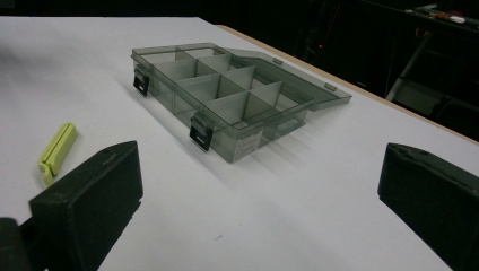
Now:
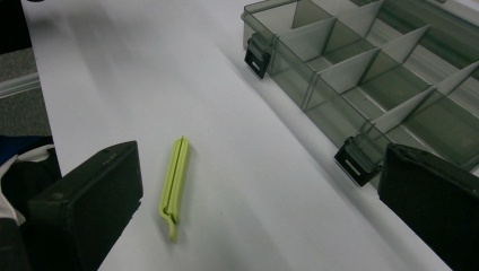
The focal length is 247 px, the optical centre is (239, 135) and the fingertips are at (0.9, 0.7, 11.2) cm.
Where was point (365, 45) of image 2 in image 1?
[214, 74]
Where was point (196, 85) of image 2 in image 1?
[90, 99]
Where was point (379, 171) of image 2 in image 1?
[211, 133]
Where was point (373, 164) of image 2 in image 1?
[205, 128]
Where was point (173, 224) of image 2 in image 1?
[51, 174]
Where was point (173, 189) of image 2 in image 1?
[54, 150]
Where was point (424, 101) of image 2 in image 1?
[247, 101]
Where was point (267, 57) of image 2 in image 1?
[146, 78]
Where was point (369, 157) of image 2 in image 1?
[203, 124]
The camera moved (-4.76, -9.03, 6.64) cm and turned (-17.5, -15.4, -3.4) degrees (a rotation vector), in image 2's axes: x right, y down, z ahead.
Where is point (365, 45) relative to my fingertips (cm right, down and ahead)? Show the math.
Same point in image 1: (214, 74)
Lens distortion: small
Without the rotation = (214, 74) rotated by (17.5, 15.4, 3.4) degrees = (289, -17)
Disparity in x = 289 - 365 = -76 px
Pixels from centre = 289 - 239 = 50 px
Depth = (focal length · move right - pixels from centre · move ahead) / disparity = (247 · (-4.76) - 50 · 6.64) / (-76) = (-1175.72 - 332) / (-76) = -1507.72 / (-76) = 19.8 cm
Right of the camera ≈ 10.2 cm
Down from the camera ≈ -7.3 cm
Offset = (right, down, depth) - fingertips = (10.2, -7.3, 19.8) - (0.9, 0.7, 11.2) = (9.3, -8.0, 8.6) cm
If I closed now, would that point be between the fingertips? no
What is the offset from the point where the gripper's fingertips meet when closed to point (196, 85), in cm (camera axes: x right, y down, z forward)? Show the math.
Same point in image 1: (90, 99)
Lens distortion: small
Without the rotation = (90, 99) rotated by (17.5, 15.4, 3.4) degrees = (165, 18)
Disparity in y = 18 - 85 = -67 px
Pixels from centre = 18 - 135 = -117 px
Depth = (focal length · move down - pixels from centre · move ahead) / disparity = (247 · (-9.03) - (-117) · 6.64) / (-67) = (-2230.41 - (-776.88)) / (-67) = -1453.53 / (-67) = 21.7 cm
Right of the camera = (x - centre x) · depth / focal length = (196 - 239) · 21.7 / 247 = -3.8 cm
Down from the camera = (y - centre y) · depth / focal length = (85 - 135) · 21.7 / 247 = -4.4 cm
Offset = (right, down, depth) - fingertips = (-3.8, -4.4, 21.7) - (0.9, 0.7, 11.2) = (-4.7, -5.1, 10.5) cm
If I closed now, would that point be between the fingertips? no
